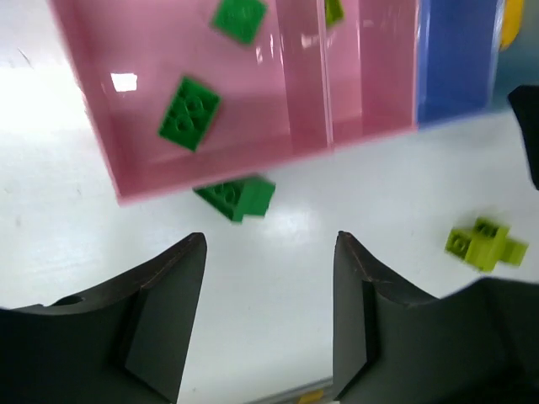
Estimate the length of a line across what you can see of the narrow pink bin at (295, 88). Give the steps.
Physical span ≈ 22.5 cm
Edges: (86, 101), (413, 101)
Span in the image = 413 - 86 = 327 px
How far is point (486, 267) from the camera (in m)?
0.396
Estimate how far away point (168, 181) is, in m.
0.220
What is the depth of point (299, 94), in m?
0.261
